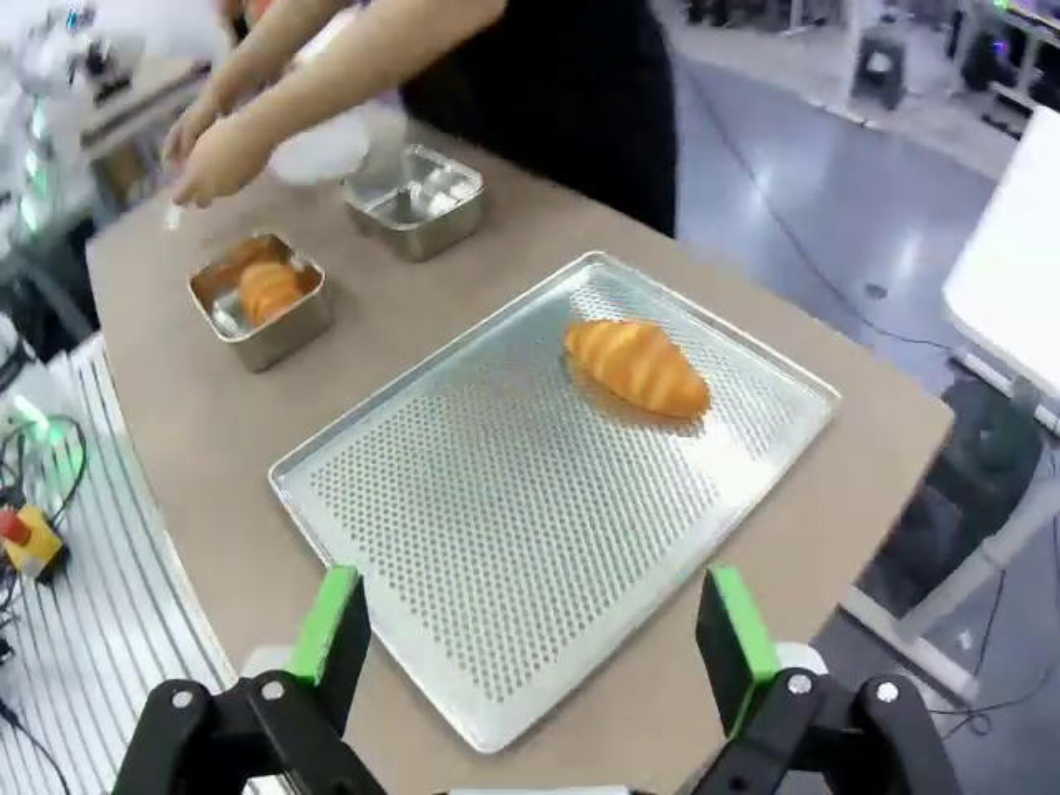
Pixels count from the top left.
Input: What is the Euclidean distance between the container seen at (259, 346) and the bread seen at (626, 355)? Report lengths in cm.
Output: 35.8
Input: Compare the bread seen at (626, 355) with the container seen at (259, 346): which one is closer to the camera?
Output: bread
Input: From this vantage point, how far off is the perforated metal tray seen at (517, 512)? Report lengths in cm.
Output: 45.3
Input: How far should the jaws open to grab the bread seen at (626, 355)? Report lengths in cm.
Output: 6.4
